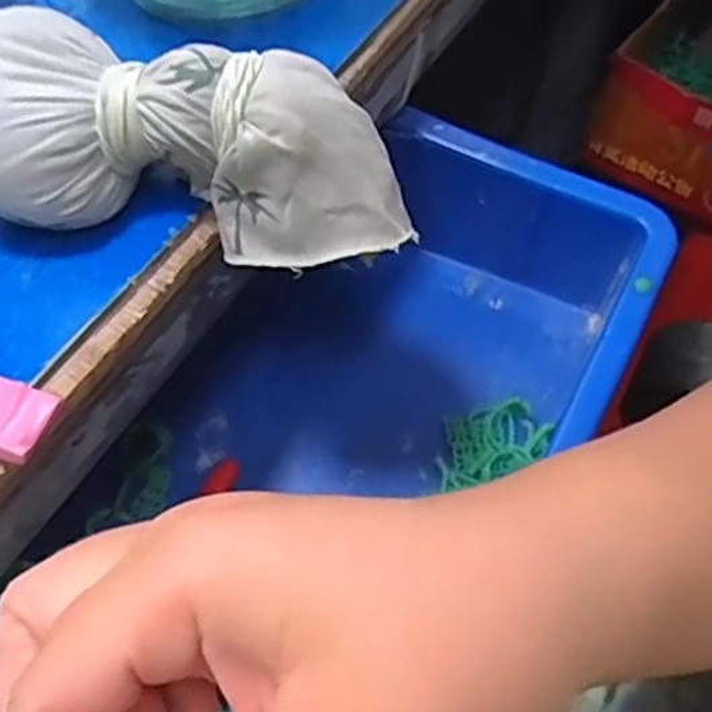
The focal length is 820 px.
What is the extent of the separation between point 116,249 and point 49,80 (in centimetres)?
5.3

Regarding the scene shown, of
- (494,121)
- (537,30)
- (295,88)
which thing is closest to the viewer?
(295,88)

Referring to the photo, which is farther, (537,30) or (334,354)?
(537,30)

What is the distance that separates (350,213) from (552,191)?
0.14 meters

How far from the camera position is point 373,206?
0.25 m

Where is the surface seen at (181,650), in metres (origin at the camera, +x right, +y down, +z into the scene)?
(-0.030, 0.051, 0.143)

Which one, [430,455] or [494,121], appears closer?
[430,455]

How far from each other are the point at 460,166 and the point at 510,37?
2.512 feet

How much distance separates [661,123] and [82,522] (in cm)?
48.2

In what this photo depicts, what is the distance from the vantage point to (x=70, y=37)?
0.23 m

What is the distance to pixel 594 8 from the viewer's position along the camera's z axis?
0.95 m

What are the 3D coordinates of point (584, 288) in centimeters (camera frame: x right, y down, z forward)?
(10.9, -3.2, 39.3)

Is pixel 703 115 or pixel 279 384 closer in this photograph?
pixel 279 384

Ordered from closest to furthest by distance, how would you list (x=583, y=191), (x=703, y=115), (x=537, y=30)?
1. (x=583, y=191)
2. (x=703, y=115)
3. (x=537, y=30)

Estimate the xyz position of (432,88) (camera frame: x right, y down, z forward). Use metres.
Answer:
(0.110, -0.384, 1.163)

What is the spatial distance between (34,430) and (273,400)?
167mm

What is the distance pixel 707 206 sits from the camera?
1.987 feet

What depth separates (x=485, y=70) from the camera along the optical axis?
1.11m

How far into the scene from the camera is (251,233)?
9.92 inches

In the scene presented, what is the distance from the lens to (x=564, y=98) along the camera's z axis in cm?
110.4

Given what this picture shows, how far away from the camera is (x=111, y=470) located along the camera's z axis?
344 millimetres

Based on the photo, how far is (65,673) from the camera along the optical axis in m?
0.14

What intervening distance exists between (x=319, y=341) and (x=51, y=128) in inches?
7.24
